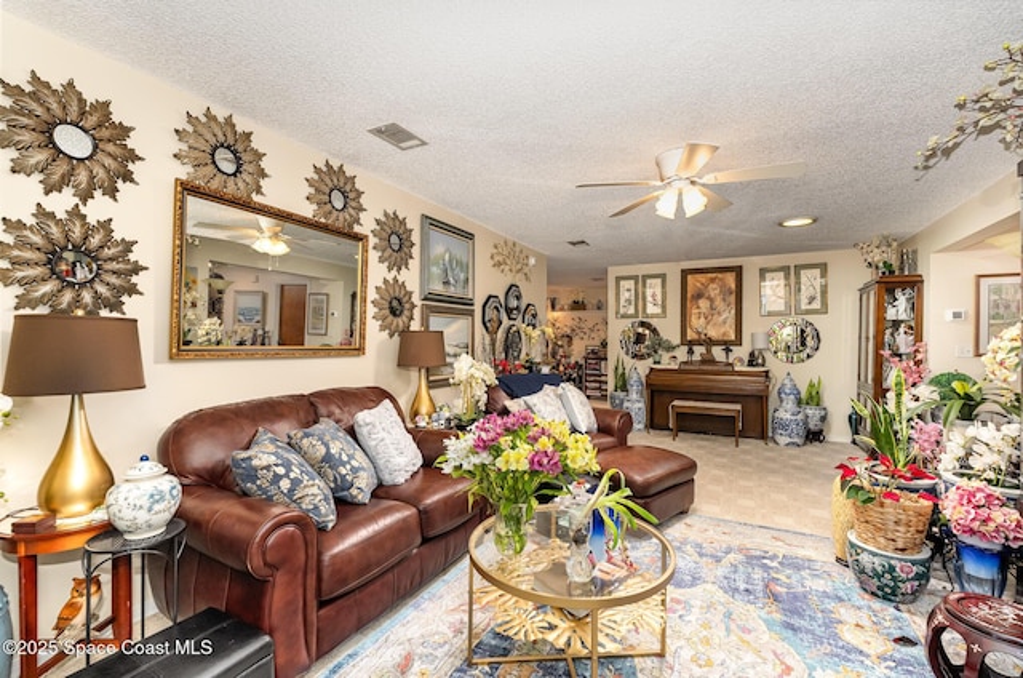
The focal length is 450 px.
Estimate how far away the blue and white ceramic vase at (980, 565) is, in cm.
199.8
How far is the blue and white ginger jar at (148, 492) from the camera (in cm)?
154.9
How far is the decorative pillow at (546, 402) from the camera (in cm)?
366.0
